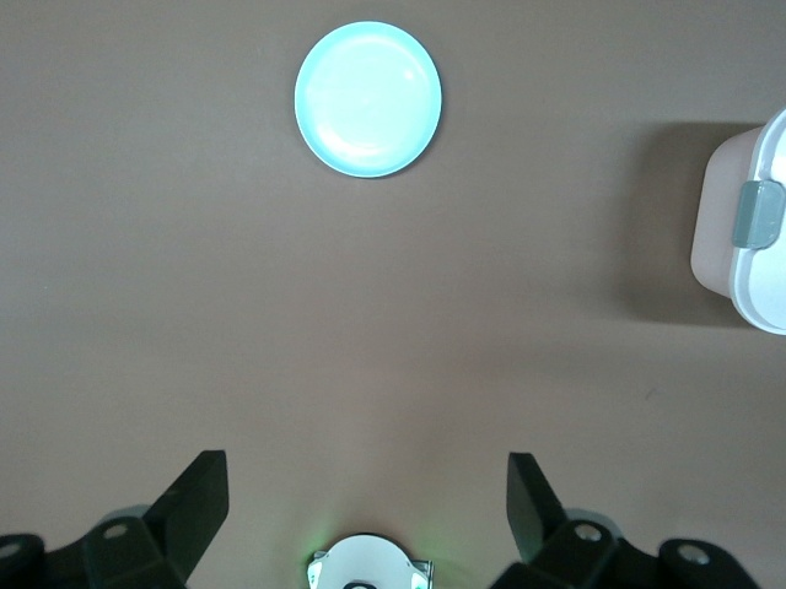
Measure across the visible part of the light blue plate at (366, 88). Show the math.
True size ≈ 18.5 cm
Opposite edges: (295, 100), (441, 100)
Size in the image = 441 − 295 = 146 px
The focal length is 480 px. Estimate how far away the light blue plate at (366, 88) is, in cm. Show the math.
Distance = focal length × true size ÷ size in the image = 480 × 18.5 ÷ 146 = 60.8 cm
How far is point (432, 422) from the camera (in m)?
0.69
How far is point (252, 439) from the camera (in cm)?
71.9
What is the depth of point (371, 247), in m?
0.65
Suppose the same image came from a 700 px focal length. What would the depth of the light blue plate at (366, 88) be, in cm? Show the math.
Distance = focal length × true size ÷ size in the image = 700 × 18.5 ÷ 146 = 88.7 cm
